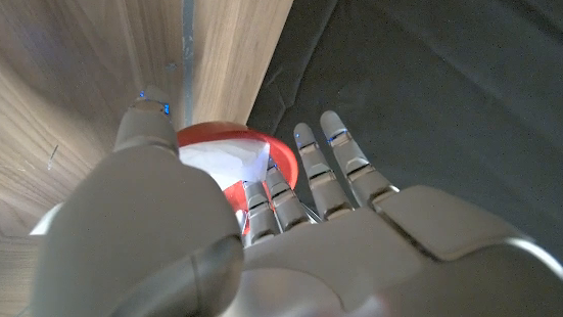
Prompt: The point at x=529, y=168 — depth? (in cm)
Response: 38.3 cm

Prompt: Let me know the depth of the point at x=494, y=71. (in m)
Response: 0.344 m

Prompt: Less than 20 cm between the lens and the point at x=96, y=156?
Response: no

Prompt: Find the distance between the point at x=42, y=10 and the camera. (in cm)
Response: 16.3 cm

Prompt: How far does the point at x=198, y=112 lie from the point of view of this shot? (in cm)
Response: 46.2 cm

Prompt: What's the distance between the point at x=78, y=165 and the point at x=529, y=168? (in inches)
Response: 26.4 in

